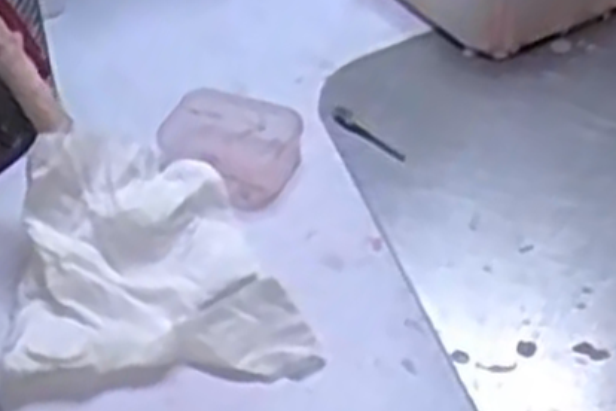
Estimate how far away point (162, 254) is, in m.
0.42
